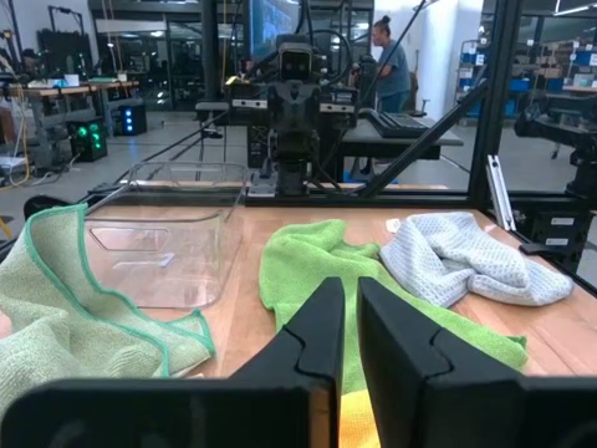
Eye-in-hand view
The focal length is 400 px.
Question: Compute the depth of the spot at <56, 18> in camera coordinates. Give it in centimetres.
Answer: Depth: 451.1 centimetres.

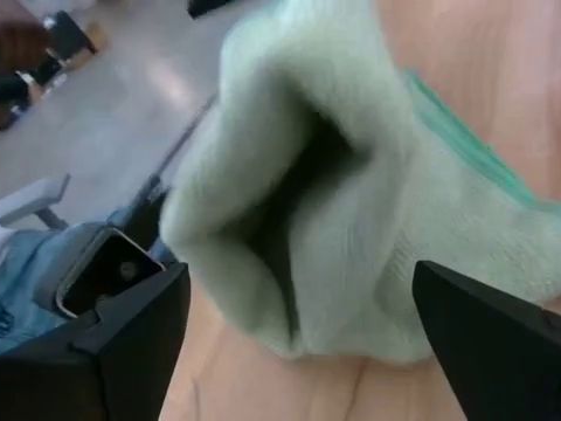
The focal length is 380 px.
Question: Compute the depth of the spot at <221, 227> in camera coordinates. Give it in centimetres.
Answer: Depth: 11.4 centimetres.

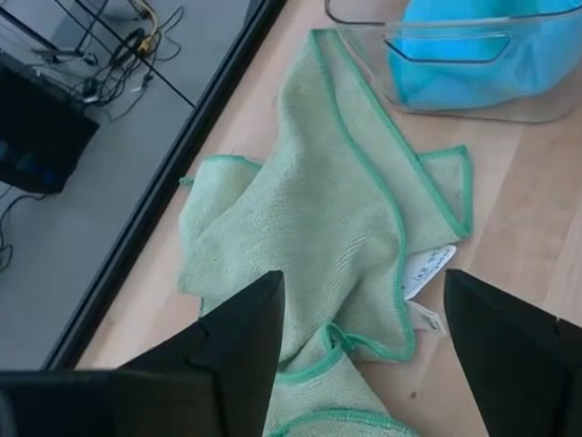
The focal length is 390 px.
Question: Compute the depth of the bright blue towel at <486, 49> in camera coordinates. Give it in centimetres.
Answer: Depth: 25.0 centimetres.

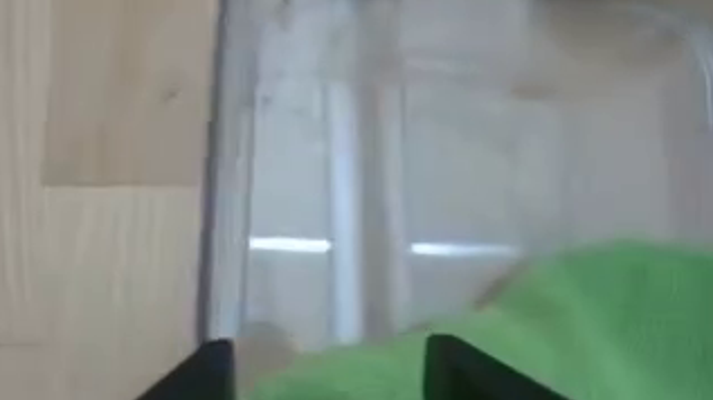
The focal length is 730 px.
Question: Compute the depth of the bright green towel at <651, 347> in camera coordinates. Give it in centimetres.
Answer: Depth: 19.9 centimetres.

